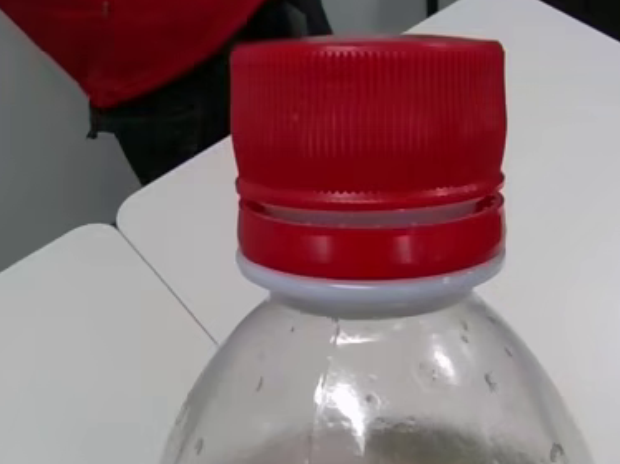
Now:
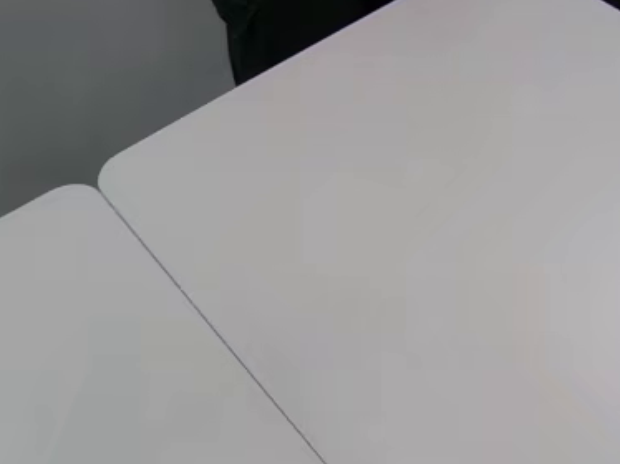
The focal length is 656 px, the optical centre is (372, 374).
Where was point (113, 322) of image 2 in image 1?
[131, 353]
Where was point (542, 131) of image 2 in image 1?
[540, 158]
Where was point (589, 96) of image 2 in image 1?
[584, 123]
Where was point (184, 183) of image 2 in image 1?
[197, 218]
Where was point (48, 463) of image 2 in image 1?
out of view
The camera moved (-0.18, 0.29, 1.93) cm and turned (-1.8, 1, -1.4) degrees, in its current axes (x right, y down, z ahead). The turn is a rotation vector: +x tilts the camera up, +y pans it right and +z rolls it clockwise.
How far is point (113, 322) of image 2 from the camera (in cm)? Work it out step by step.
Same point in image 1: (131, 353)
Lens distortion: small
Without the rotation = (131, 353) rotated by (1.8, -1, 1.4) degrees = (118, 326)
Disparity in x = 118 - 113 = 5 px, too small to triangulate
Depth by eye ≈ 57.8 cm
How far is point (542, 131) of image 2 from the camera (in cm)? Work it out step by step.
Same point in image 1: (540, 158)
Lens distortion: small
Without the rotation = (540, 158) rotated by (1.8, -1, 1.4) degrees = (535, 140)
Disparity in y = 140 - 131 = 9 px, too small to triangulate
Depth by eye ≈ 66.2 cm
